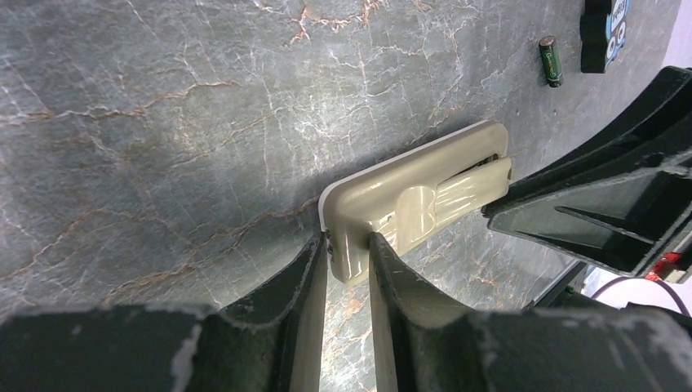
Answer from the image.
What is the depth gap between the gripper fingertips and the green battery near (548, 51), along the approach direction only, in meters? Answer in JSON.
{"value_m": 0.155}

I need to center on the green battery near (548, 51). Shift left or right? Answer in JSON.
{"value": "right"}

